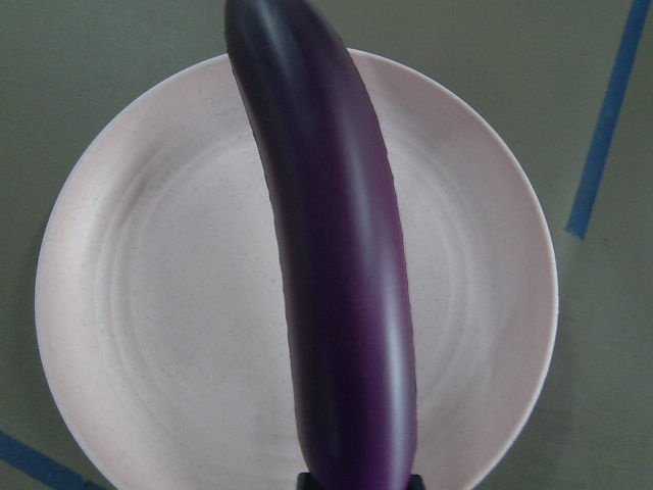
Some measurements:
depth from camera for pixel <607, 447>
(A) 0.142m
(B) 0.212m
B
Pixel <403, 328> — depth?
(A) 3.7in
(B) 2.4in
A
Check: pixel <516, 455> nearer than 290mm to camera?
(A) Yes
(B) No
A
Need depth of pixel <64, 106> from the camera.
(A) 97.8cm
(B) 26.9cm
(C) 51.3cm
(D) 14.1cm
B
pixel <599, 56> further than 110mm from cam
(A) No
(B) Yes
B
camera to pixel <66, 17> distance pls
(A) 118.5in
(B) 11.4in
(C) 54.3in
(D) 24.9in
B
